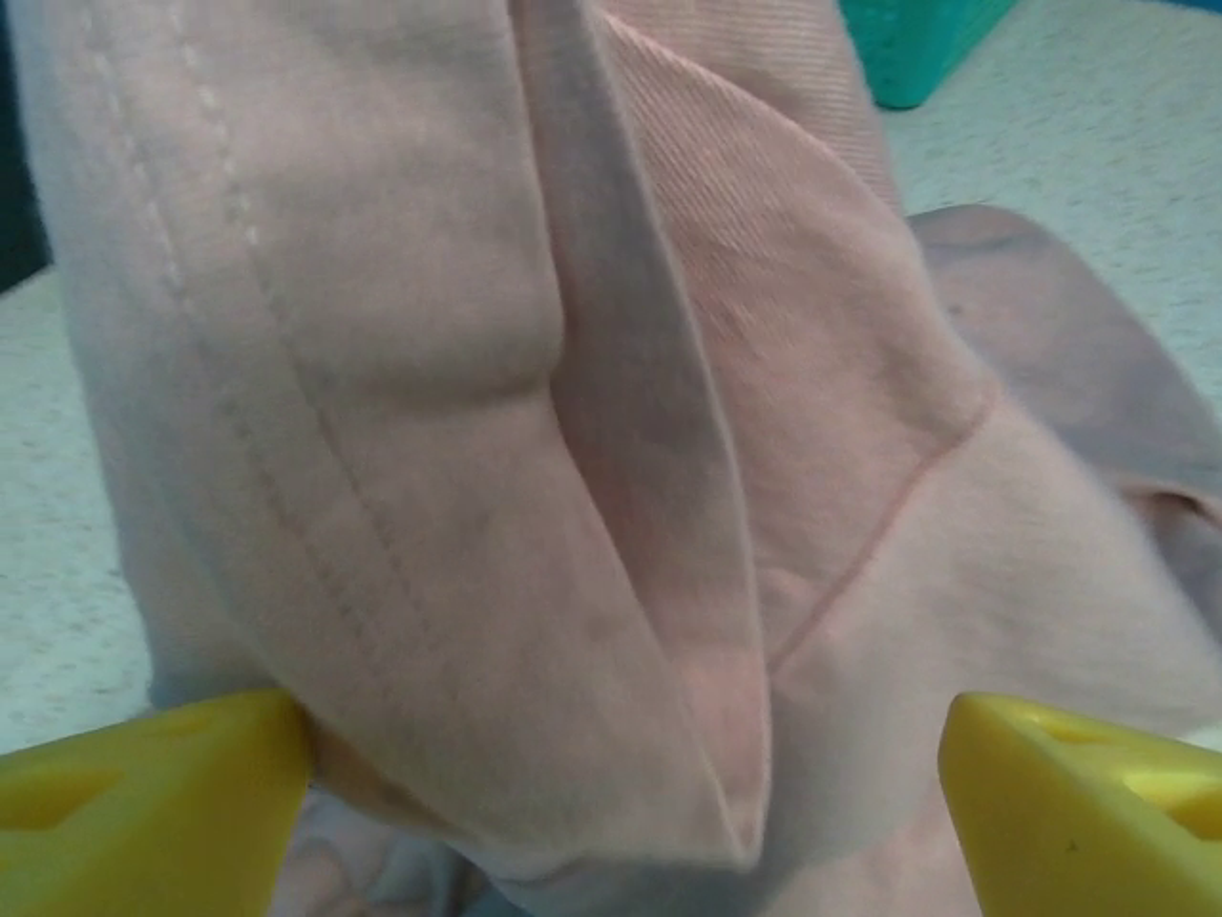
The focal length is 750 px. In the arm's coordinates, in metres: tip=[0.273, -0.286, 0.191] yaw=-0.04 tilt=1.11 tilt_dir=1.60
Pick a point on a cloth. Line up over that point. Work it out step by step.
Cloth: pixel (401, 501)
Where the gripper would land: (695, 892)
Offset right in the image ≈ -0.018 m
Offset up in the image ≈ 0.013 m
Image right, in the arm's axes = (cos(yaw), sin(yaw)) = (cos(-0.04), sin(-0.04)) = (0.999, -0.040)
Image up, in the arm's axes = (-sin(yaw), cos(yaw)) = (0.040, 0.999)
Move = offset right · image right + offset up · image up = -0.018 · (0.999, -0.040) + 0.013 · (0.040, 0.999) = (-0.017, 0.014) m
Target = tip + move = (0.273, -0.286) + (-0.017, 0.014) = (0.256, -0.272) m
Length of the move = √((-0.017)² + 0.014²) = 0.022 m
Lined up already (within 0.02 m)? 0.022 ≥ 0.02, so no
